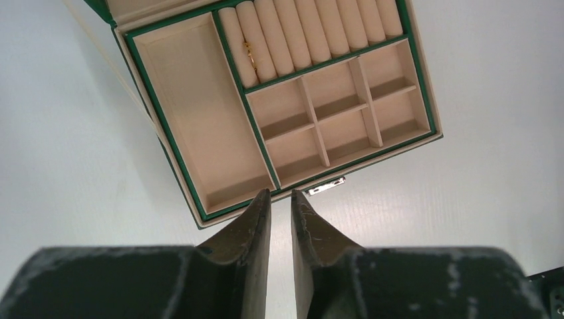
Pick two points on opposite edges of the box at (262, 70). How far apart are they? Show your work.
True span ≈ 22.8 cm
Endpoints: (148, 112), (414, 15)
Apparent span = sqrt((414 - 148)^2 + (112 - 15)^2) = 283 px
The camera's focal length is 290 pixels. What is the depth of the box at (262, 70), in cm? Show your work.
Depth = focal length * true span / apparent span = 290 * 22.8 / 283 = 23.4 cm
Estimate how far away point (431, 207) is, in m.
0.327
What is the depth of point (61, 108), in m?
0.265
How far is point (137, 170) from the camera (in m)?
0.282
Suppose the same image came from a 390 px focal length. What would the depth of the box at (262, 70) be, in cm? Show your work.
Depth = focal length * true span / apparent span = 390 * 22.8 / 283 = 31.4 cm
